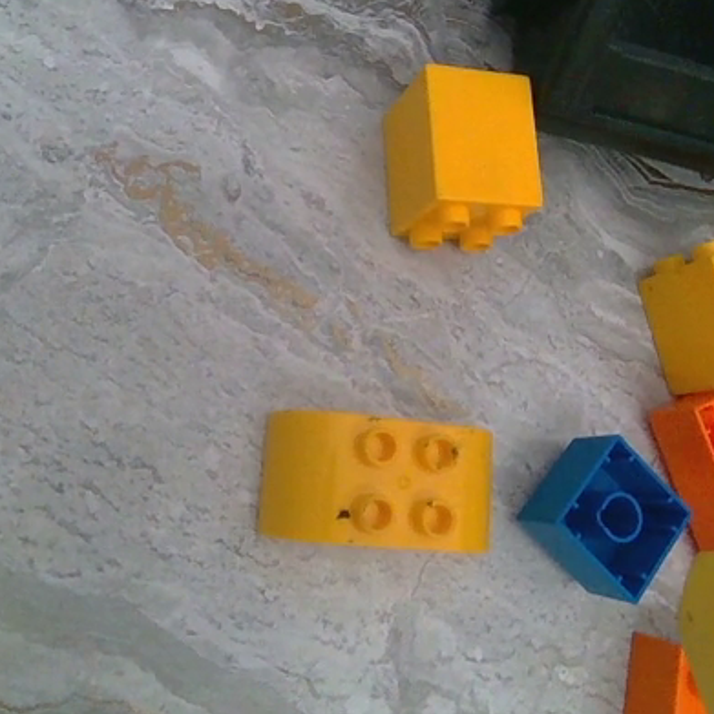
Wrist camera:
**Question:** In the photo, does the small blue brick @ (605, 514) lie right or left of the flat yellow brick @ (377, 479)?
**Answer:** right

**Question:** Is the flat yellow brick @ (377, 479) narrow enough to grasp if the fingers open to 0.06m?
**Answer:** yes

